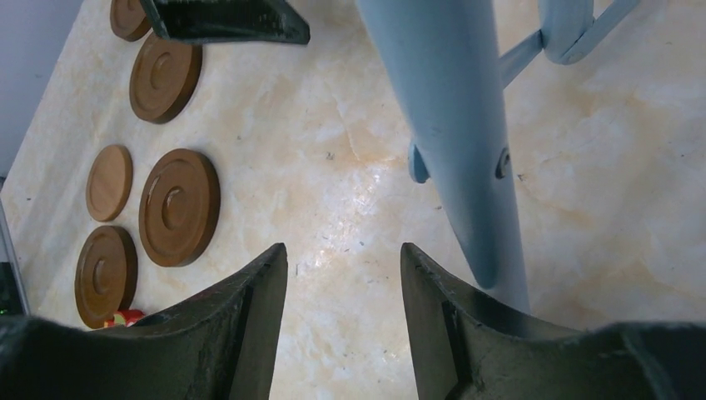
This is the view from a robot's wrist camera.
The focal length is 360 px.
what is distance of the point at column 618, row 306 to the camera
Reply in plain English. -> The point at column 618, row 306 lies at roughly 16.0 centimetres from the camera.
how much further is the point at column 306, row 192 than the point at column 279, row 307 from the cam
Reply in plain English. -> The distance from the camera to the point at column 306, row 192 exceeds that to the point at column 279, row 307 by 13.0 centimetres.
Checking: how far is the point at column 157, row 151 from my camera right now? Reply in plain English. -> From the lens, the point at column 157, row 151 is about 37.4 centimetres away.
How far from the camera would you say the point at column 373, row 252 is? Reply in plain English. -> Along the camera's viewing axis, the point at column 373, row 252 is 22.8 centimetres out.
